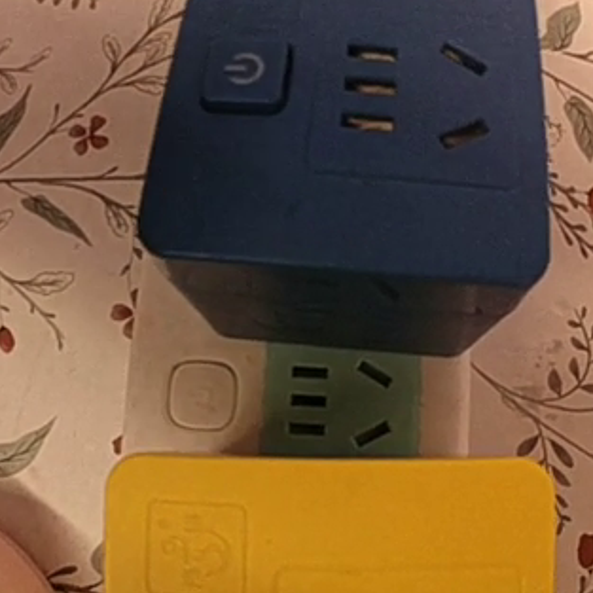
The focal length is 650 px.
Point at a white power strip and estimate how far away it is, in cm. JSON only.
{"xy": [207, 393], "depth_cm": 14.1}
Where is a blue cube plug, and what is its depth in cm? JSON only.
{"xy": [345, 194], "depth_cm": 8.8}
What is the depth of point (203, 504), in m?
0.078
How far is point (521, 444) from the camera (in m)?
0.165
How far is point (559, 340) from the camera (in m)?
0.171
